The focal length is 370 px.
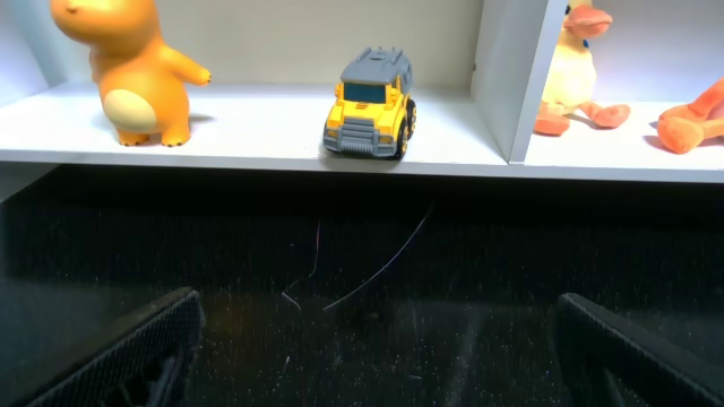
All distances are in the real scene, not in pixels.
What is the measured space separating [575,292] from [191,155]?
0.342 metres

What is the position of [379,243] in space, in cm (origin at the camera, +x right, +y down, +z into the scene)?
(2.5, 3.9, 36.2)

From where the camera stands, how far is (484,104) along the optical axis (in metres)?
0.365

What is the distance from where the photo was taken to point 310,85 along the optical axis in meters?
0.455

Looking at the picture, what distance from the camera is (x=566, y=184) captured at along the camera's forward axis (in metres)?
0.450

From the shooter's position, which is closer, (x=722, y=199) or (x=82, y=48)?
(x=722, y=199)

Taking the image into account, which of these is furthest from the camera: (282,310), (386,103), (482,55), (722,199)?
(722,199)

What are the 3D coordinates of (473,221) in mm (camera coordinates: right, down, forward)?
(128, 18, 393)

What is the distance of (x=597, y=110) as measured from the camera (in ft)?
1.122

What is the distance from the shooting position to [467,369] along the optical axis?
0.819 ft

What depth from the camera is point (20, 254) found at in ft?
1.152

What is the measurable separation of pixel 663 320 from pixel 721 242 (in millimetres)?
156

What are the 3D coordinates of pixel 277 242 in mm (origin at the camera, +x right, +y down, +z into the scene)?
(-76, 38, 364)

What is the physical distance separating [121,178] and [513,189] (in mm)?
494

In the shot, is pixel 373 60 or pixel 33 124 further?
pixel 33 124

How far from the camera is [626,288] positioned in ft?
1.015

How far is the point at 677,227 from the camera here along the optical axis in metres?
0.381

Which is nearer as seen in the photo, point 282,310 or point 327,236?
point 282,310

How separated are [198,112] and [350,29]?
0.194 meters

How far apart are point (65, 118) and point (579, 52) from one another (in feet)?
1.664

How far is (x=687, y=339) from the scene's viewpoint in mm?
268

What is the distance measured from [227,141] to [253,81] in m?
0.173

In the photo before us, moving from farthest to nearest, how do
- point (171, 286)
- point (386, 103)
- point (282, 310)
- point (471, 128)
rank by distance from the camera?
point (471, 128) > point (171, 286) > point (282, 310) > point (386, 103)
